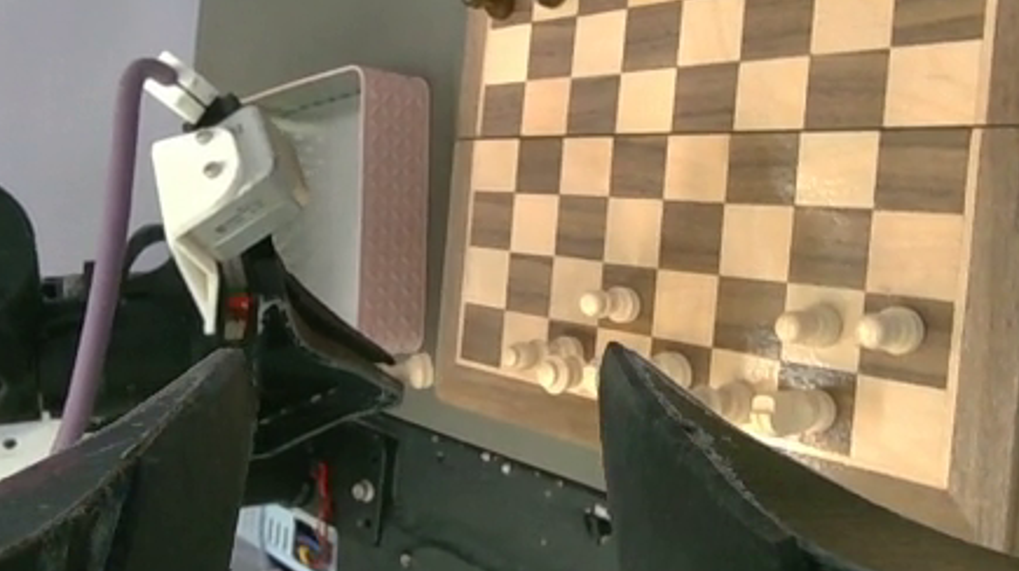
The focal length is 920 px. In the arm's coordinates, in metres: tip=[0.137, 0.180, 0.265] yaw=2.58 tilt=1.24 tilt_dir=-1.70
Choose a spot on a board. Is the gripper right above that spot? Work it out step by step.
Board: at (764, 136)
Where the gripper would land: (979, 380)
Offset right in the image ≈ -0.070 m
Offset up in the image ≈ 0.096 m
Image right, in the arm's axes = (cos(yaw), sin(yaw)) = (cos(2.58), sin(2.58)) = (-0.846, 0.533)
Image up, in the arm's axes = (-sin(yaw), cos(yaw)) = (-0.533, -0.846)
Move = offset right × image right + offset up × image up = -0.070 × (-0.846, 0.533) + 0.096 × (-0.533, -0.846) = (0.008, -0.119) m
New position = tip + move = (0.137, 0.180) + (0.008, -0.119) = (0.145, 0.061) m
Length of the move = √(0.008² + (-0.119)²) = 0.119 m
Lined up (within 0.02 m)? 0.119 ≥ 0.02, so no
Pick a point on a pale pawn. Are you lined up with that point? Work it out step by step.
Pale pawn: at (896, 331)
Where the gripper would land: (979, 380)
Offset right in the image ≈ -0.018 m
Offset up in the image ≈ 0.016 m
Image right, in the arm's axes = (cos(yaw), sin(yaw)) = (cos(2.58), sin(2.58)) = (-0.846, 0.533)
Image up, in the arm's axes = (-sin(yaw), cos(yaw)) = (-0.533, -0.846)
Move = offset right × image right + offset up × image up = -0.018 × (-0.846, 0.533) + 0.016 × (-0.533, -0.846) = (0.007, -0.023) m
New position = tip + move = (0.137, 0.180) + (0.007, -0.023) = (0.144, 0.157) m
Length of the move = √(0.007² + (-0.023)²) = 0.024 m
Lined up (within 0.02 m)? 0.024 ≥ 0.02, so no
